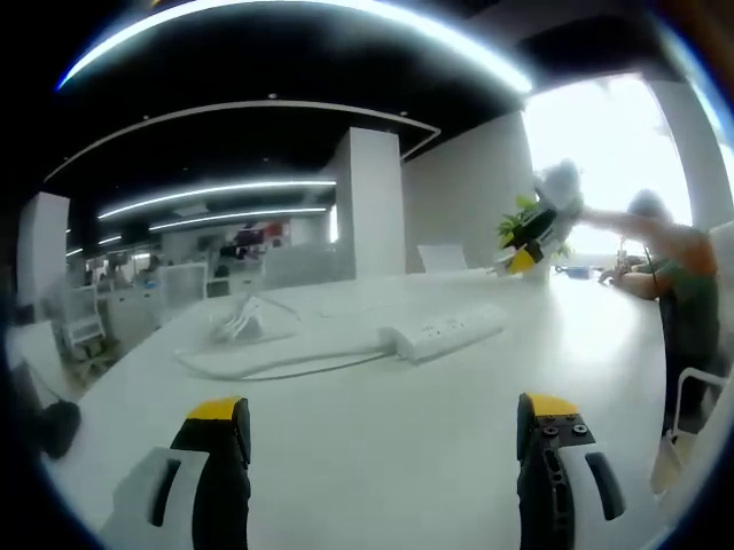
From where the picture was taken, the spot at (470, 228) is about 102 inches away.
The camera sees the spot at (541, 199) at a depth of 12 inches.
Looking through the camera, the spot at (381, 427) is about 6 inches away.
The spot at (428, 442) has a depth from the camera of 6 inches.
